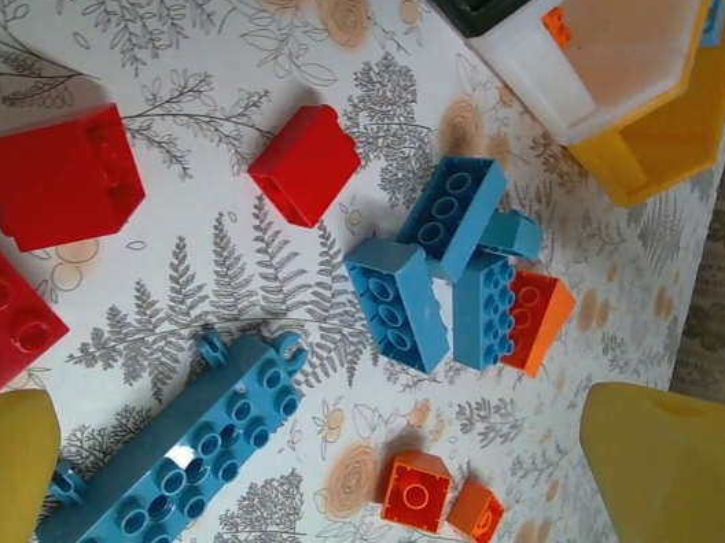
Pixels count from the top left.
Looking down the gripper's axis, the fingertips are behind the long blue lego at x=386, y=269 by 12.8 centimeters.
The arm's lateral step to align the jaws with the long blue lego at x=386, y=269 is 3.0 centimeters right.
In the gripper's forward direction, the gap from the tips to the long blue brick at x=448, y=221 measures 17.0 centimeters.
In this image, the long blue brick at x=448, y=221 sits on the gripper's right.
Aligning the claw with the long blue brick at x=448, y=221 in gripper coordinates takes 6.6 centimeters right and 4.8 centimeters down.
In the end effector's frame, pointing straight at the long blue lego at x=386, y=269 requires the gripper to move down.
